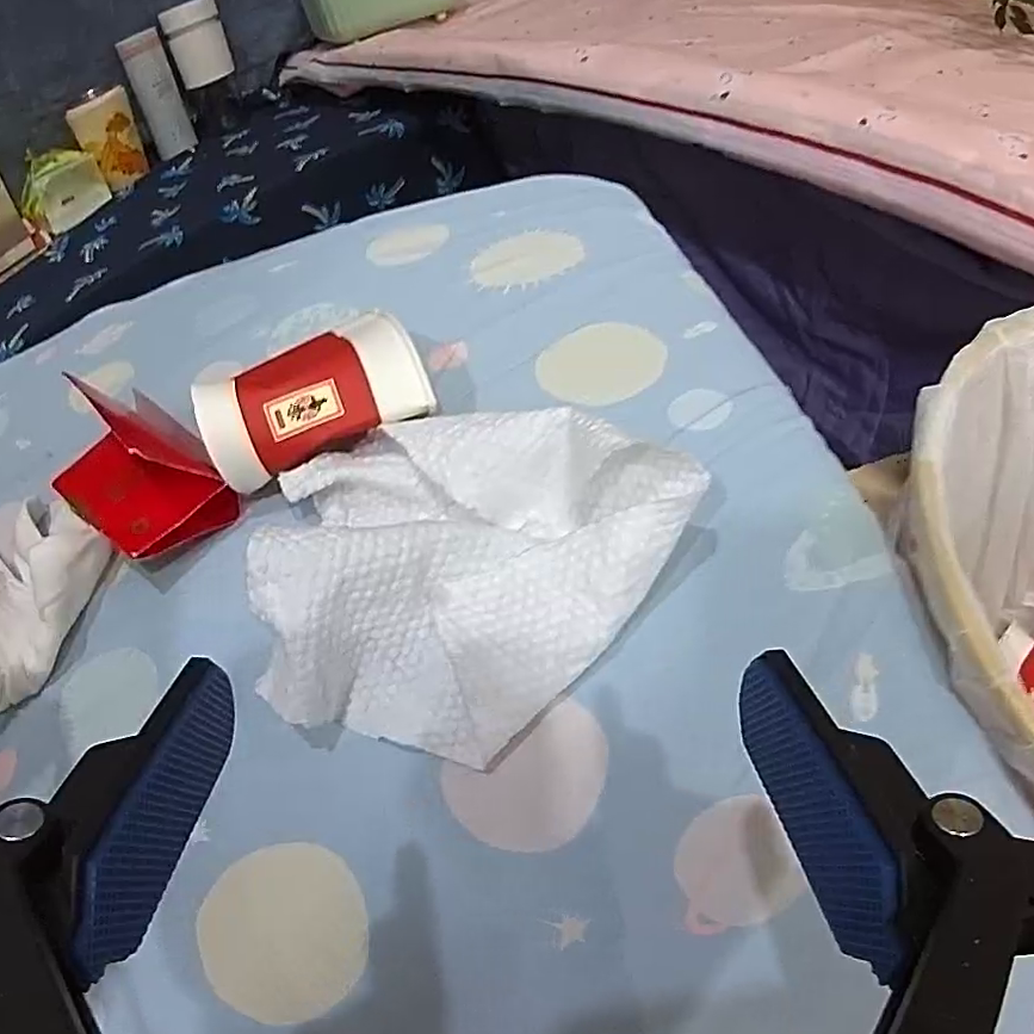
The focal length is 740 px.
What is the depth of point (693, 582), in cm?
21.8
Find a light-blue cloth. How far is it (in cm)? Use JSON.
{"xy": [586, 977], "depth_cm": 14.6}
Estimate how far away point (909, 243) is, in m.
0.468
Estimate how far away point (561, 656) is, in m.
0.202
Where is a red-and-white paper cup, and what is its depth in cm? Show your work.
Location: (353, 379)
Opposite edges: (204, 446), (419, 356)
Span in the image = sqrt((419 - 204)^2 + (446 - 356)^2) = 233 px
Real span ≈ 8.7 cm
Depth = focal length * real span / span in the image = 740 * 8.7 / 233 = 27.6 cm
